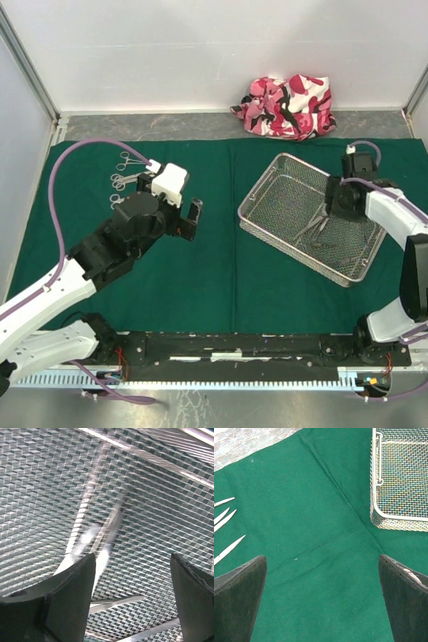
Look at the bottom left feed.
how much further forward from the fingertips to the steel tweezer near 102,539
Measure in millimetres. About 34 mm.
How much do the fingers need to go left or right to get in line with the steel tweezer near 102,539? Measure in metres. Left by 0.029 m.
